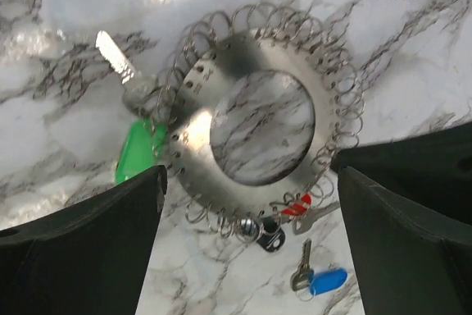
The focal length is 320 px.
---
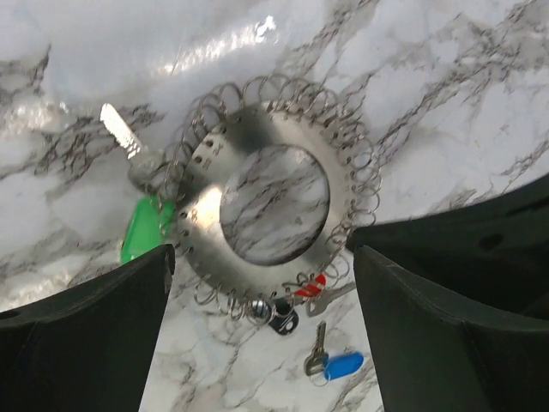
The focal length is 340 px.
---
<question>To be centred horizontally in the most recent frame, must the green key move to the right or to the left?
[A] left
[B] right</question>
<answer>B</answer>
